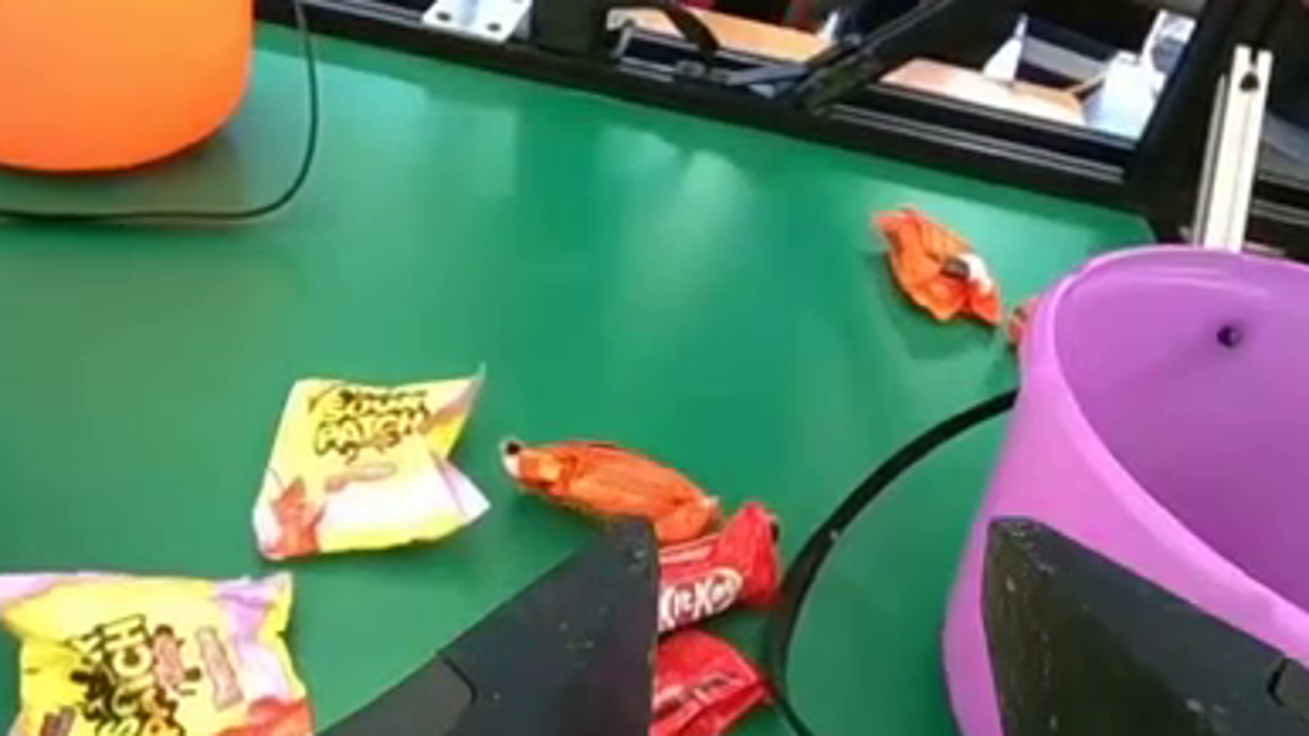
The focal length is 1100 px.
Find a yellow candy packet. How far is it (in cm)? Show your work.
Location: (167, 700)
Edge pixels: (22, 678), (296, 678)
Apparent size = 296 - 22 = 274 px
True size: about 6.9 cm
Distance from the camera = focal length * true size / apparent size = 1100 * 6.9 / 274 = 27.7 cm
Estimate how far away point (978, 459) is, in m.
0.448
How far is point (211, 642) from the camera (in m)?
0.295
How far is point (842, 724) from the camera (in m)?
0.336
